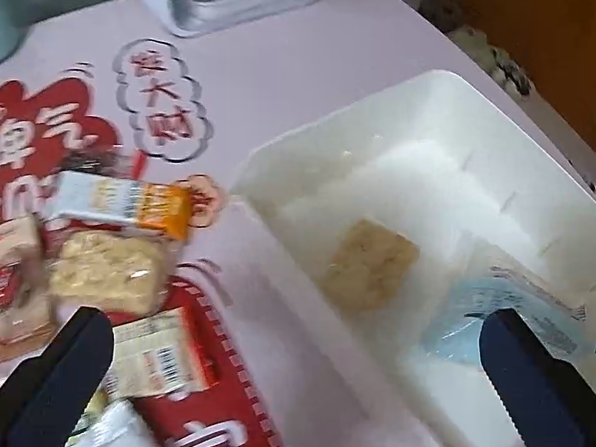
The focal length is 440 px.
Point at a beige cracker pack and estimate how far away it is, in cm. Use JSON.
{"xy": [370, 265], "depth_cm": 31.6}
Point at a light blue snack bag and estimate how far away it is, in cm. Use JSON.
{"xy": [466, 306], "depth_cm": 30.0}
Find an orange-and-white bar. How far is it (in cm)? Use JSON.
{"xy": [124, 204], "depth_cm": 33.7}
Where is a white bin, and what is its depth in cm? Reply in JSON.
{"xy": [445, 94], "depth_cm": 38.7}
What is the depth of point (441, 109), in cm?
40.0
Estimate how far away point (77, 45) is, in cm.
50.3
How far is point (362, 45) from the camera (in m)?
0.535
